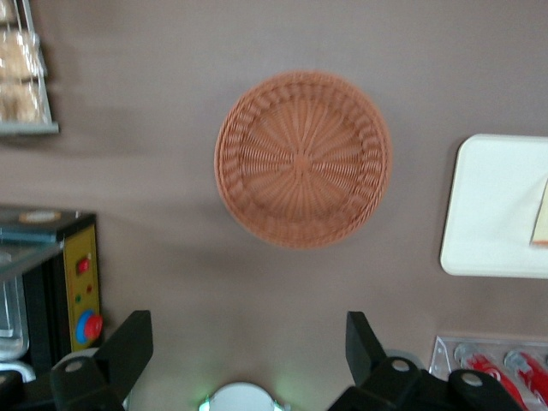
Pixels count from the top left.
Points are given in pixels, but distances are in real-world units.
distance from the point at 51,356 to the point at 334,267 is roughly 0.516 m
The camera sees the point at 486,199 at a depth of 0.616 m.
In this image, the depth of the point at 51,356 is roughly 0.552 m.
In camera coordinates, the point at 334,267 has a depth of 0.652 m.
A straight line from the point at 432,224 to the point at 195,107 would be 0.489 m long.
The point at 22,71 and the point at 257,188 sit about 0.422 m from each other.
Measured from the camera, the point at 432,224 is 0.629 m away.
